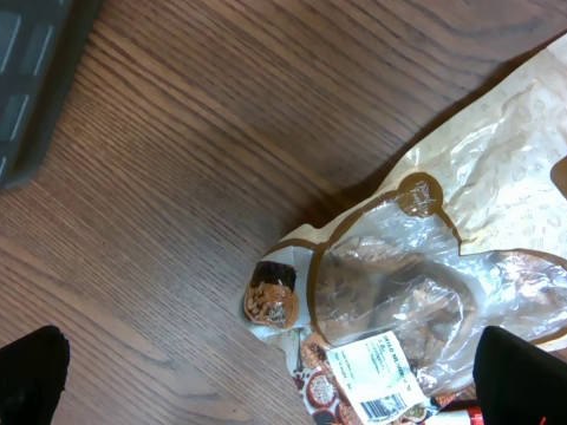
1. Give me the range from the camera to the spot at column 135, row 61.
8.7 in.
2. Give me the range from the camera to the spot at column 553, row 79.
7.0 in.
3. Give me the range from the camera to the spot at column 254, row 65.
8.4 in.
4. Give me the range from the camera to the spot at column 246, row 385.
10.1 in.
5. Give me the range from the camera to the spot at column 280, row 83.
8.4 in.
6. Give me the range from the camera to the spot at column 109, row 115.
9.1 in.
